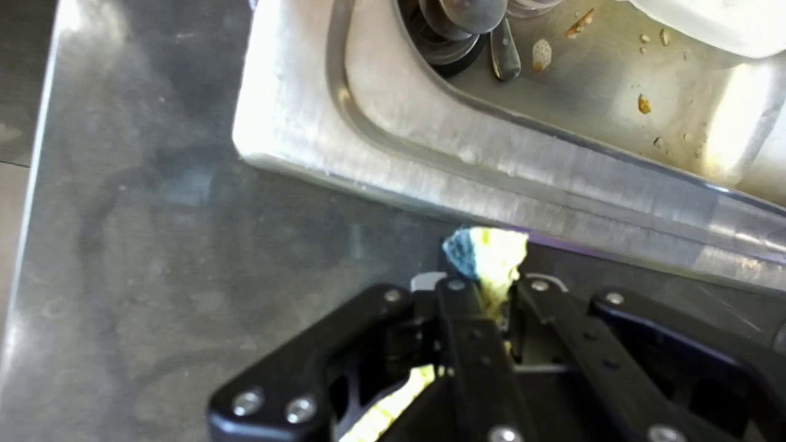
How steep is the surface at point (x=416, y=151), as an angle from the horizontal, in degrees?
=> 28 deg
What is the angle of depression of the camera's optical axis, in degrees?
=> 66 deg
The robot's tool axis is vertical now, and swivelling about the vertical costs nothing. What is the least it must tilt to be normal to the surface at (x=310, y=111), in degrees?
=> 2 deg
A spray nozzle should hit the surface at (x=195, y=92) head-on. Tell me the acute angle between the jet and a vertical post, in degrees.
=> 0 deg
